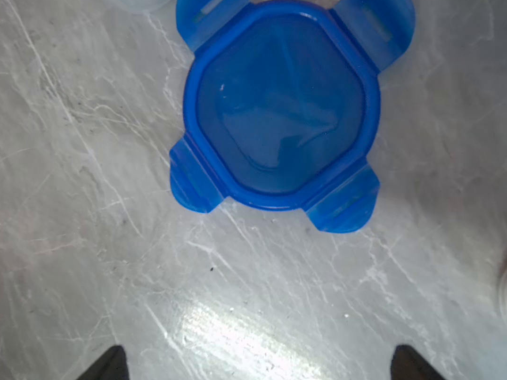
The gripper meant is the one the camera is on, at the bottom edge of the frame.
[request] How far do I need to slide sideways to line up with the blue lid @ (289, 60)? Measure in cm. Return JSON. Positive means right.
[reply] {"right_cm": 1.2}
[request] According to the camera on the gripper, do we move up or down to point at the blue lid? Return JSON.
[reply] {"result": "up"}
[request] In the direction the gripper is pointing, how far off is the blue lid? Measure in cm. Return JSON.
[reply] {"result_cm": 8.4}
